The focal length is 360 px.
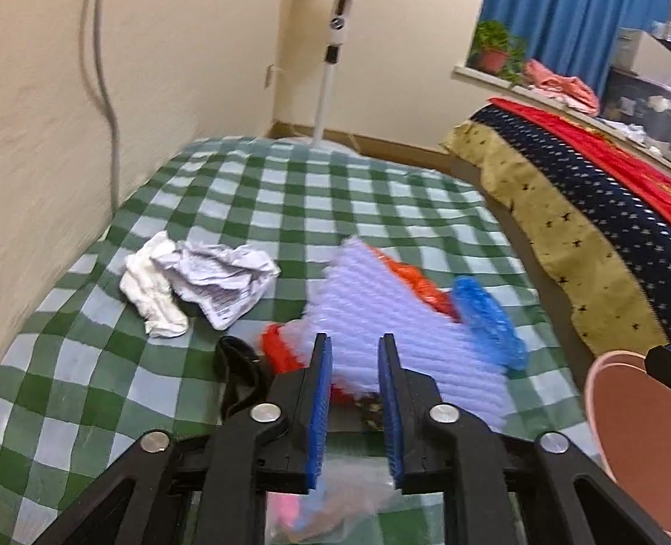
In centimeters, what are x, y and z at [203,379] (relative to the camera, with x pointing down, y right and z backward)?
(7.2, -9.0, -22.6)

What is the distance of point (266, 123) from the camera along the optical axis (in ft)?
4.356

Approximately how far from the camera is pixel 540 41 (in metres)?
1.685

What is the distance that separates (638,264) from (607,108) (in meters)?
2.304

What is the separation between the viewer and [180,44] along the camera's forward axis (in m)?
0.399

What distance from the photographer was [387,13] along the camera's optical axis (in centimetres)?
118.1

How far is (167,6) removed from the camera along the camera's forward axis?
1.038 ft

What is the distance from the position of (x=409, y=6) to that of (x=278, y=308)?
1450mm

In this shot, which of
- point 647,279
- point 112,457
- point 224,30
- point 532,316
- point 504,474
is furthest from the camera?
point 224,30

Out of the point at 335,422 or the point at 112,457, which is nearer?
the point at 112,457

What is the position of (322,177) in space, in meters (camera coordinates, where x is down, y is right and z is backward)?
(-0.135, -0.019, -0.500)

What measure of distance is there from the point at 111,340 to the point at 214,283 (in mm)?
90

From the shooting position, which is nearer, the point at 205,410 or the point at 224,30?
the point at 205,410

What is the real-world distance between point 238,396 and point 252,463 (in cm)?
14.9

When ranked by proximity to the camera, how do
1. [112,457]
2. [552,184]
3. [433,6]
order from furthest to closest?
[433,6] > [552,184] > [112,457]

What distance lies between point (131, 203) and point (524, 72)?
2079 mm

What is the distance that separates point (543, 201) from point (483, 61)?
1.285 metres

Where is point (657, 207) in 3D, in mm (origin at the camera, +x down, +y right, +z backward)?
(-98, 514, -402)

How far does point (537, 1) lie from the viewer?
1.518m

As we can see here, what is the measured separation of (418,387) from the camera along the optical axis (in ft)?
0.305

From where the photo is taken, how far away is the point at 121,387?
0.628 feet

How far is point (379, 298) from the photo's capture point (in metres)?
0.196

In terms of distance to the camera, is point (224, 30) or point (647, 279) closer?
point (647, 279)
